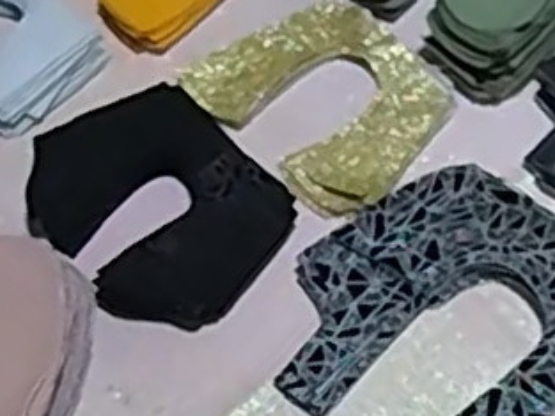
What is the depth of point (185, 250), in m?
0.666
